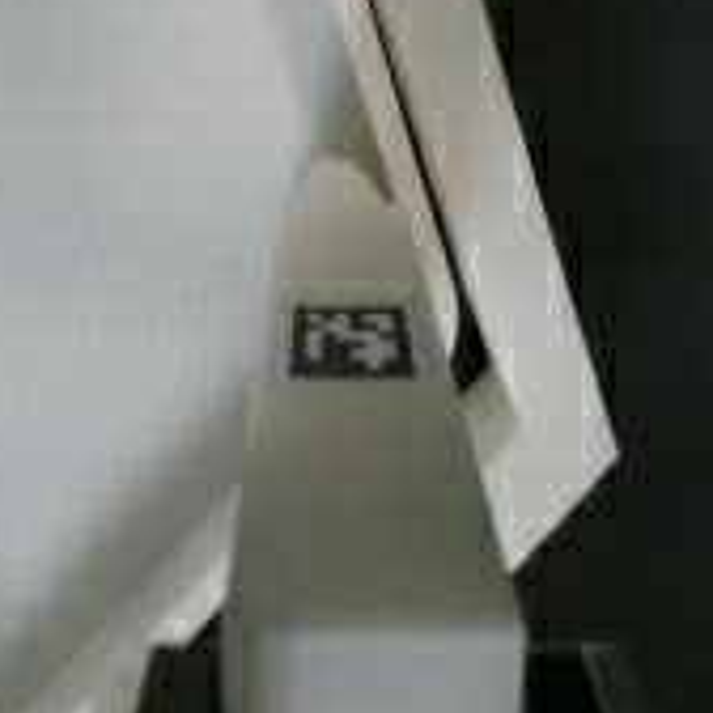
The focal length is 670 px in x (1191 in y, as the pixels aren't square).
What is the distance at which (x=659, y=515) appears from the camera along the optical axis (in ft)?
0.743

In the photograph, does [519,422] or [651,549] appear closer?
[519,422]

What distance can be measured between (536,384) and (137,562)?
125mm

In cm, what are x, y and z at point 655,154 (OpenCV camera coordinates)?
(8.8, -3.4, 20.4)

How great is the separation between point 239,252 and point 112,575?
0.236 feet

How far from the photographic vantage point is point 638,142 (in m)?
0.203

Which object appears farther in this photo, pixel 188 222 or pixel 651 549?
pixel 651 549

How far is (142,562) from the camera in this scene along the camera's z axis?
0.209m

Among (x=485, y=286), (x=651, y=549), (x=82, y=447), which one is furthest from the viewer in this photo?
(x=651, y=549)

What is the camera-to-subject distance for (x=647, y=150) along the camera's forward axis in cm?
20.4

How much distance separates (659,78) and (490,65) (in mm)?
65

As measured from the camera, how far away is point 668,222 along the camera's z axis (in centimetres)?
20.9

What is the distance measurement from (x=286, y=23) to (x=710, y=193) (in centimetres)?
13.0

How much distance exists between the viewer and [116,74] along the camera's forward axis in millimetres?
183

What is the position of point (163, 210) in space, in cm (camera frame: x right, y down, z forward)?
(-5.6, -2.4, 19.1)

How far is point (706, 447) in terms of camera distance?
22.4 cm

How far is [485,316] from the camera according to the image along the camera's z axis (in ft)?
0.589

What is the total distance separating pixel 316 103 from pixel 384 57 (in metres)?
0.027

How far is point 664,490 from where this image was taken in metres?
0.225

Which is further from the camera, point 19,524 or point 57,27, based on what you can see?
point 19,524

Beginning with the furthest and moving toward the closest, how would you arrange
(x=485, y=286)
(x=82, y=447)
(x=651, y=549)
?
(x=651, y=549) → (x=82, y=447) → (x=485, y=286)

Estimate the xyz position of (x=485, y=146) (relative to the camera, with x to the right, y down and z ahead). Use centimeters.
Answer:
(3.2, -3.0, 17.0)

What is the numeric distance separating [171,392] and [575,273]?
0.124 m
